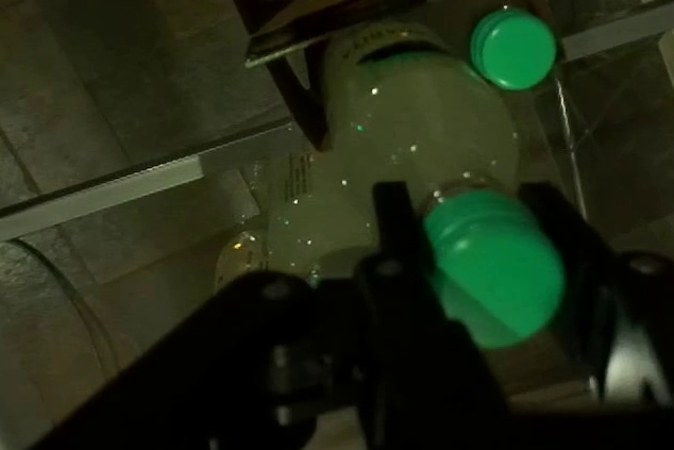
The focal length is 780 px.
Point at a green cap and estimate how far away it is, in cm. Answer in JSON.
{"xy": [498, 280], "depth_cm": 13.7}
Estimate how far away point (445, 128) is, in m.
0.180
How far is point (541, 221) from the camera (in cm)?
15.3
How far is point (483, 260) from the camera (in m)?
0.137
